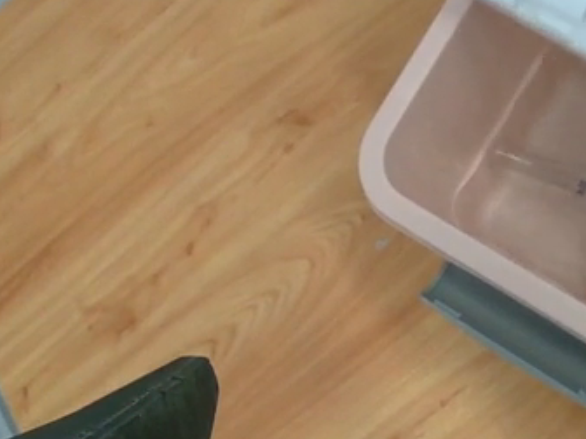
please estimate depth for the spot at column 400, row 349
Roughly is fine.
About 457 mm
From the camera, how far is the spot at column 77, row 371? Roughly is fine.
About 549 mm
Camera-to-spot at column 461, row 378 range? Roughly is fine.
About 437 mm
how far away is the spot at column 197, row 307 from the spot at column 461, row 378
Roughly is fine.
About 186 mm
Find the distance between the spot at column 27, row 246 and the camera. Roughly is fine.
About 590 mm
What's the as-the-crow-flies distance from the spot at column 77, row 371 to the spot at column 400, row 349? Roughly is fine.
About 234 mm
